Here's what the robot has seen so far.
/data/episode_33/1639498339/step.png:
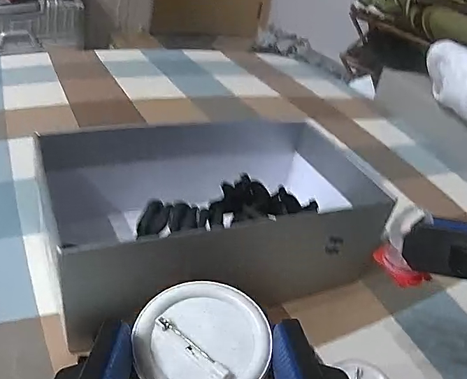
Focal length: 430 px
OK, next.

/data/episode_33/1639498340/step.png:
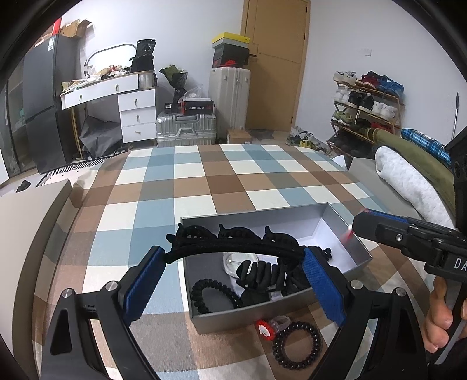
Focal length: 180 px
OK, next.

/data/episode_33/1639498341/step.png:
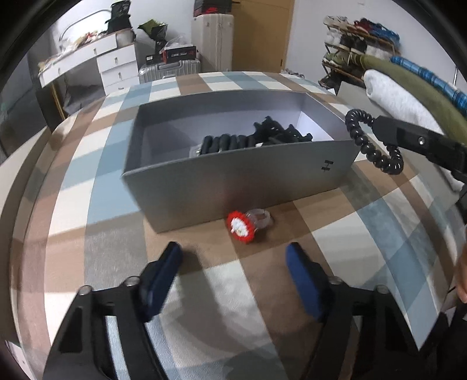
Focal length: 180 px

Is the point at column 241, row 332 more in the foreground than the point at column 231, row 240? yes
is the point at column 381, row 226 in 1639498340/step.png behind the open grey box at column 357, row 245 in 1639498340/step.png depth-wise no
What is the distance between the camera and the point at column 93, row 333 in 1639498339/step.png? 7.1 inches
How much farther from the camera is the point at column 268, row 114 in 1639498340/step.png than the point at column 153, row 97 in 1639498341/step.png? 71.0 inches
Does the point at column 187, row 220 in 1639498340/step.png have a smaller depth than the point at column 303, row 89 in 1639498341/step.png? yes
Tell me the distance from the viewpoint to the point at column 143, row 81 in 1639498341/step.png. 38.7 inches
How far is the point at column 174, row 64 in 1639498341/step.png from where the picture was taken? 38.1 inches
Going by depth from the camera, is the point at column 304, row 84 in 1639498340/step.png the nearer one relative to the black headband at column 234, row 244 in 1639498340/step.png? no
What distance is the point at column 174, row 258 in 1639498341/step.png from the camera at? 4.0 inches
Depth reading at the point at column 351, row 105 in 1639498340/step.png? 42.2 inches
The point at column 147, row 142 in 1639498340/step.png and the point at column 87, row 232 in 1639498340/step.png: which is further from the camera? the point at column 147, row 142 in 1639498340/step.png
